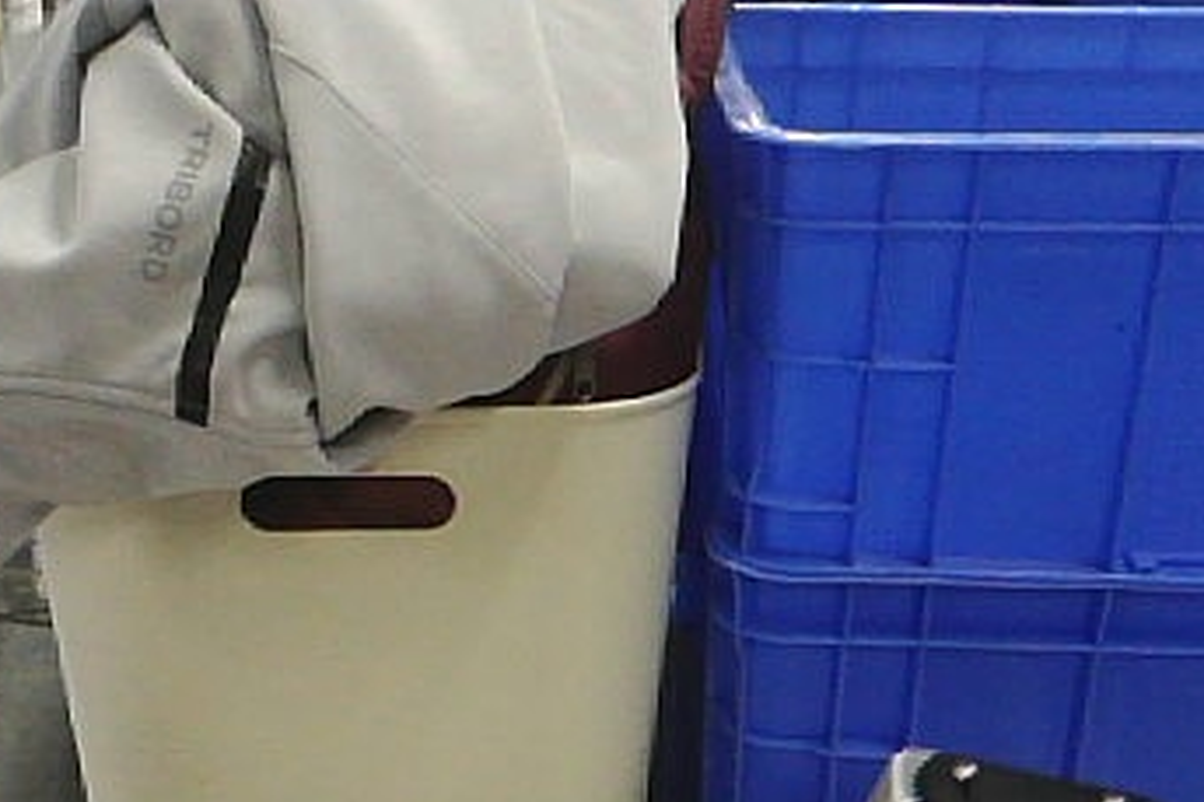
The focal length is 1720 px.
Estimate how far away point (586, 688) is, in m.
0.652
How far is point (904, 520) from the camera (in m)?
0.630
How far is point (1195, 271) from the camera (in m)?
0.592
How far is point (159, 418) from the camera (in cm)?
50.6
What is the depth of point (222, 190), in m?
0.483
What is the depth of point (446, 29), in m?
0.520
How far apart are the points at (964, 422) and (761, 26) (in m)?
0.331
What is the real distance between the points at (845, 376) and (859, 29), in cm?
32.1
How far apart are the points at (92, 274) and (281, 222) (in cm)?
5.5
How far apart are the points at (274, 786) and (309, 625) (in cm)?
7.1
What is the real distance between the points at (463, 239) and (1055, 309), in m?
0.225
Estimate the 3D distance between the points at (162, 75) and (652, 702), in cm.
30.3
